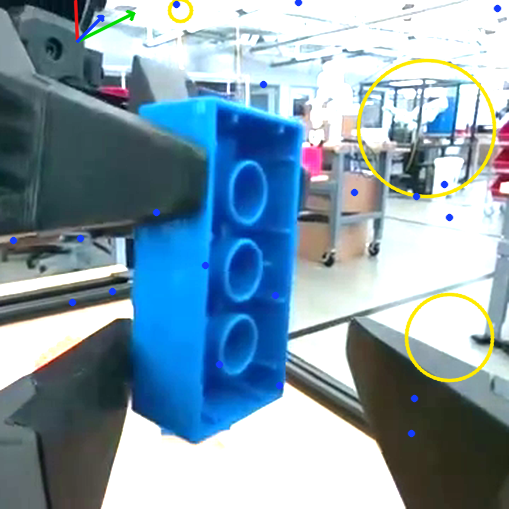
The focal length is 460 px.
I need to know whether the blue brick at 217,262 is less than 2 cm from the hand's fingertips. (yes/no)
No.
